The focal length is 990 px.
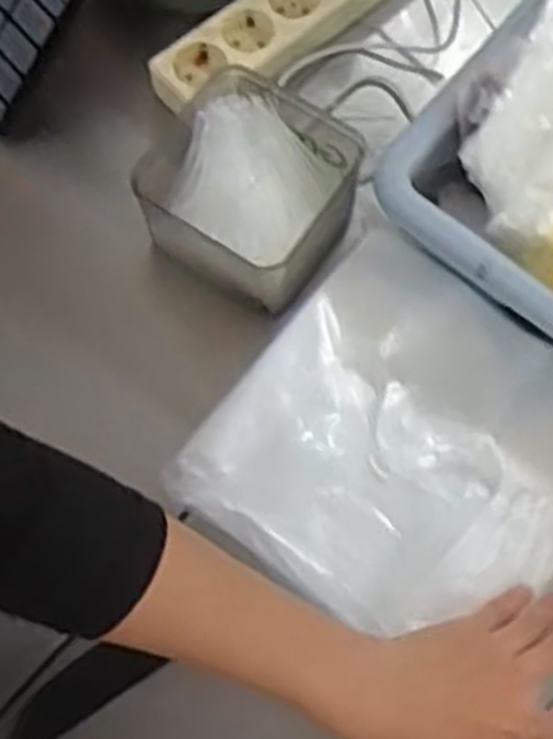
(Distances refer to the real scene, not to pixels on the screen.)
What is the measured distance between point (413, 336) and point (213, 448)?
0.472 feet

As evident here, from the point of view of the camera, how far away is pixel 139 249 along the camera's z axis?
70.1cm

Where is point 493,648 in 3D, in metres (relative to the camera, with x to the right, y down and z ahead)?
(0.117, 0.148, 0.551)

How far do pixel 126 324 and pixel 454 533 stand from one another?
26.3 cm

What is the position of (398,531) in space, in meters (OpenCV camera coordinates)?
(0.075, 0.096, 0.615)

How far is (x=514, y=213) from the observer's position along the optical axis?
1.840 ft

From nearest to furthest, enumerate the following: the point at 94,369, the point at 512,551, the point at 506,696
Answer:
the point at 506,696, the point at 512,551, the point at 94,369

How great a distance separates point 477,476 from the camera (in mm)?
612

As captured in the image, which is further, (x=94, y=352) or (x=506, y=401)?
(x=94, y=352)

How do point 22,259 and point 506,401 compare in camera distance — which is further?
point 22,259

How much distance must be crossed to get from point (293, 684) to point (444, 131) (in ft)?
1.063

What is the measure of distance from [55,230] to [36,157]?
0.183ft

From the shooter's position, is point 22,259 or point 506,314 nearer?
point 506,314

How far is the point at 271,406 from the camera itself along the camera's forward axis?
1.984 ft

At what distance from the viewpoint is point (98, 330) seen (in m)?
0.697

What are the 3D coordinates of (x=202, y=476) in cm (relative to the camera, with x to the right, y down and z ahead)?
(-4.3, 6.1, 60.2)

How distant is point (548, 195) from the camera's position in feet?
1.799

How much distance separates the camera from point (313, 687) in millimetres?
494

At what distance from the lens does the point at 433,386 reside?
628 mm

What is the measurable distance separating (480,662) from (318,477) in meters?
0.137

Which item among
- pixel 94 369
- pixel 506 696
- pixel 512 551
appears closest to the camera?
pixel 506 696

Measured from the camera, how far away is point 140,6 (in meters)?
0.714

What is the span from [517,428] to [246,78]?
0.942 feet
